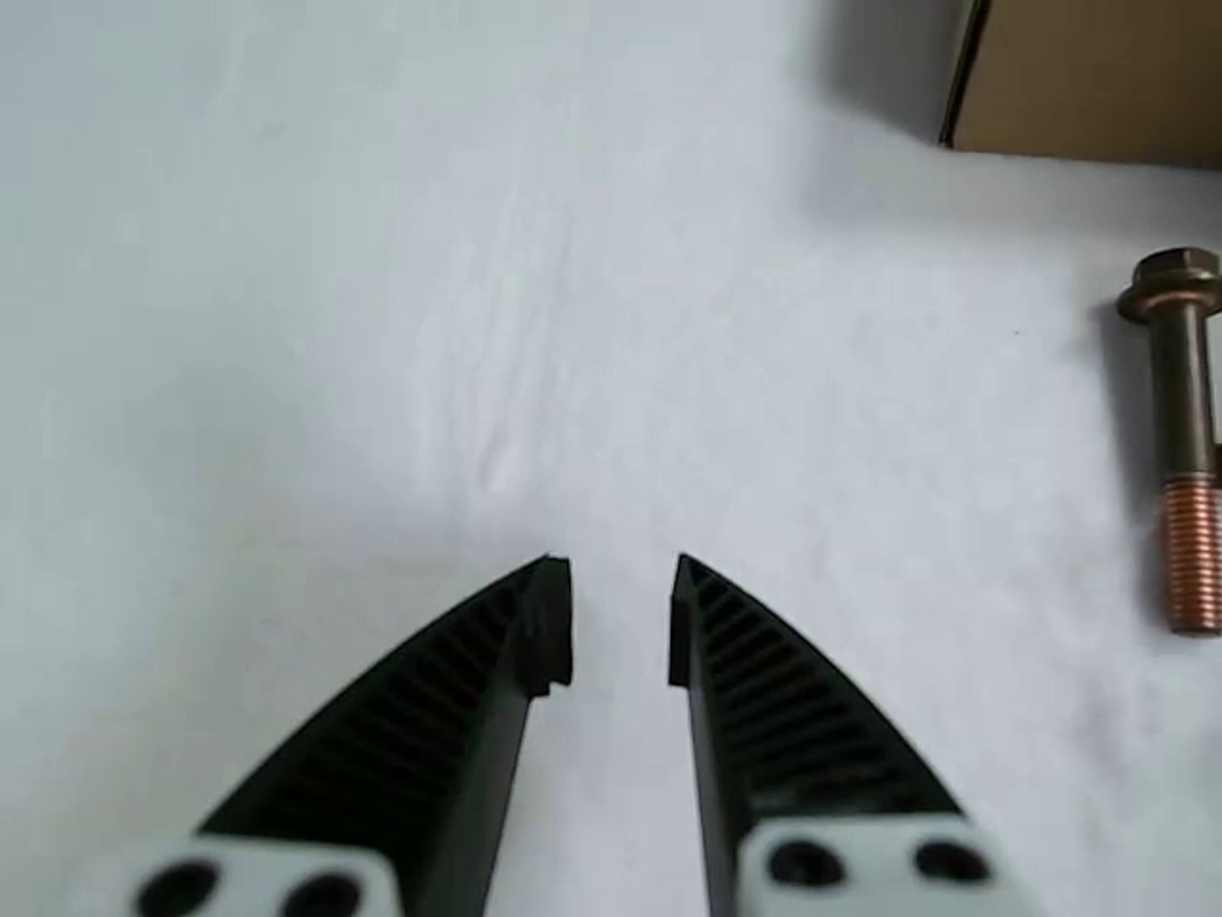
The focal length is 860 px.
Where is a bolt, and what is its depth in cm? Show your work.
Pixel: (1188, 459)
Edge pixels: (1169, 249), (1169, 627)
Size in pixels = 627 − 249 = 378 px
Physical size ≈ 7.6 cm
Depth = focal length × physical size ÷ size in pixels = 860 × 7.6 ÷ 378 = 17.3 cm
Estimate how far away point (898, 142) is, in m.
0.219
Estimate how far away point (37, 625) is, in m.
0.202
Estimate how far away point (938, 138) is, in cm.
21.7
